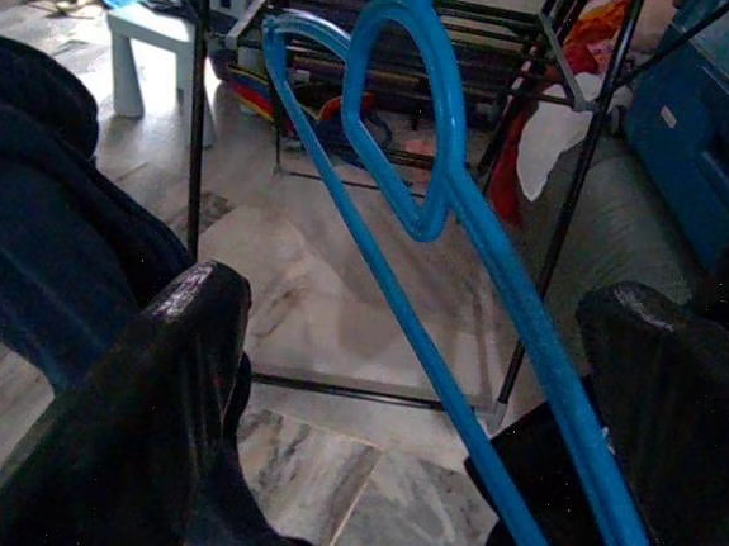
Q: The spot at pixel <345, 289> vs the spot at pixel <348, 441>, which is nearer the lens?
A: The spot at pixel <348, 441>.
Q: Which has the larger distance to the camera, the spot at pixel <173, 364> or the spot at pixel <720, 189>?
A: The spot at pixel <720, 189>.
Q: Camera distance of the spot at pixel <718, 180>? Say it as you would aloud.
A: Twenty-five inches.
Q: What's the 3D distance the spot at pixel <713, 525> to the spot at pixel <173, 364>? Say it as you would aloud.
A: Three inches.
Q: Q: distance between the spot at pixel <727, 497> and the spot at pixel <718, 180>? Say it as you would aloud.
A: Twenty-eight inches.
Q: Quick check: how far is the spot at pixel <348, 441> from the spot at pixel <720, 189>? Say it as you would aloud.
A: Twenty-five inches.
